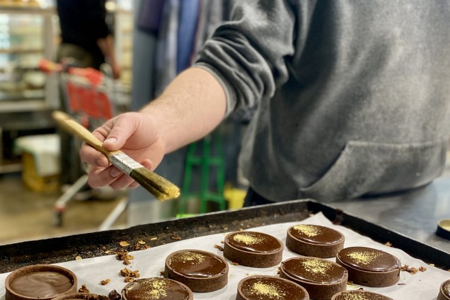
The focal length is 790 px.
For this image, determine the depth of the gold pastry brush.
A: 880 mm
B: 1881 mm
C: 412 mm
D: 4020 mm
A
Compute the depth of point (146, 143) in camera coordinates.
A: 329 mm
B: 679 mm
C: 975 mm
D: 473 mm
C
Say the depth of point (211, 232).
A: 1064 mm
B: 494 mm
C: 725 mm
D: 337 mm
A
camera to point (390, 2) distance pls
A: 714 mm
B: 1574 mm
C: 1060 mm
C
